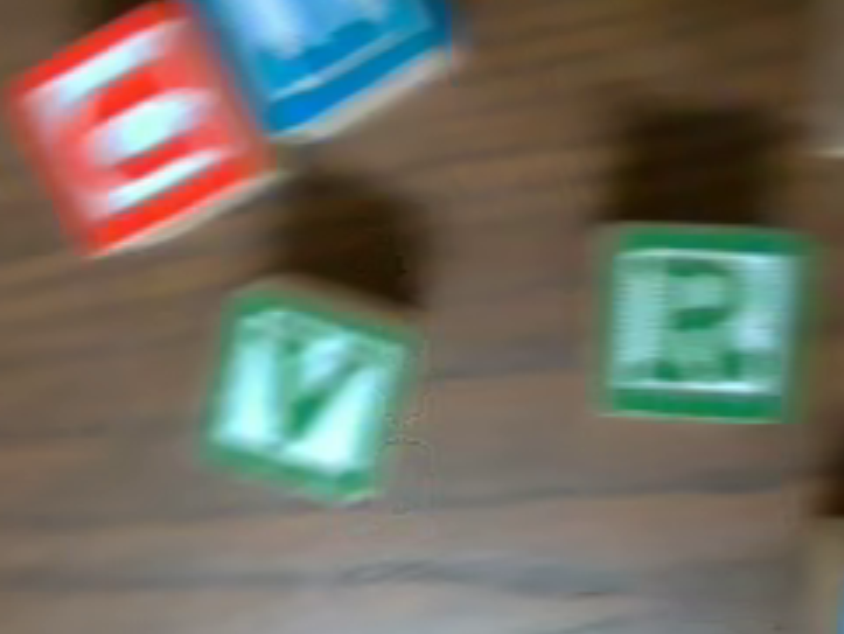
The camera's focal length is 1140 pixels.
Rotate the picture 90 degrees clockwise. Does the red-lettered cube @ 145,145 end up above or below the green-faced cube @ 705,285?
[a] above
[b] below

a

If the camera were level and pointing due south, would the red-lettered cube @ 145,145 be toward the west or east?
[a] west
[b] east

b

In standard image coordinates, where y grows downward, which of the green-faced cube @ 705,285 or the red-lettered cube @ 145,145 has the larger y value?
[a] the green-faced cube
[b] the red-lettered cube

a

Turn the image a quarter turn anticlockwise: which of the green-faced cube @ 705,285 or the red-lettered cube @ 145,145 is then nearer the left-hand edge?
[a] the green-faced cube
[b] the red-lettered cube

b

